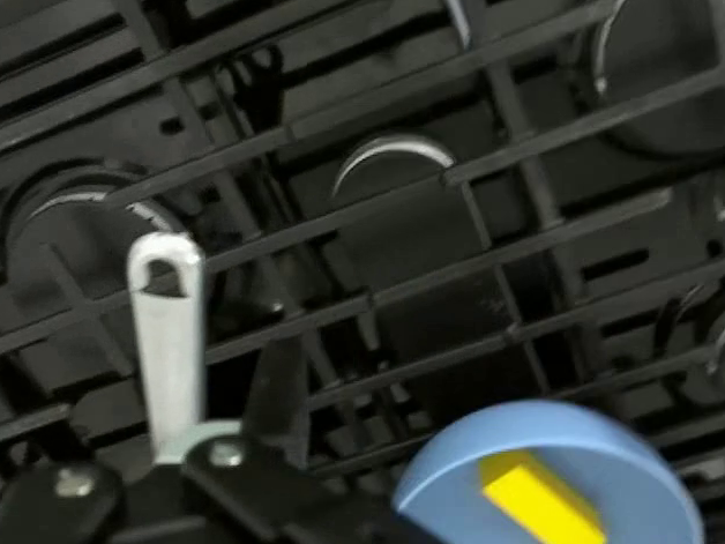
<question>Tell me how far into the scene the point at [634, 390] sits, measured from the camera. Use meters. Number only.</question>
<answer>0.489</answer>
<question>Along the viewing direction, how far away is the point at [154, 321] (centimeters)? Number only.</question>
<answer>33.2</answer>
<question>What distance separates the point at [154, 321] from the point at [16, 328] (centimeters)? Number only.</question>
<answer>17.5</answer>
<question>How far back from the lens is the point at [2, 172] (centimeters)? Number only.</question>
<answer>46.2</answer>
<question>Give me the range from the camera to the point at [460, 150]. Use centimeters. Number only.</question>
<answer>44.5</answer>
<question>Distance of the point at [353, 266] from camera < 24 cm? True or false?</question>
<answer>false</answer>
